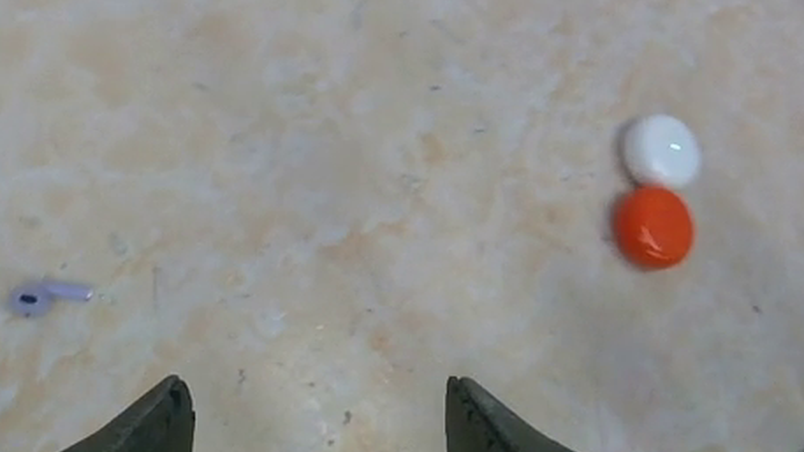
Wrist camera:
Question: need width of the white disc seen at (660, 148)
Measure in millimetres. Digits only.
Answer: 49

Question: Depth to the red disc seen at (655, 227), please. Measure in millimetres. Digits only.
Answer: 389

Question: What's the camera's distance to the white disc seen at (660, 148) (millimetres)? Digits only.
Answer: 405

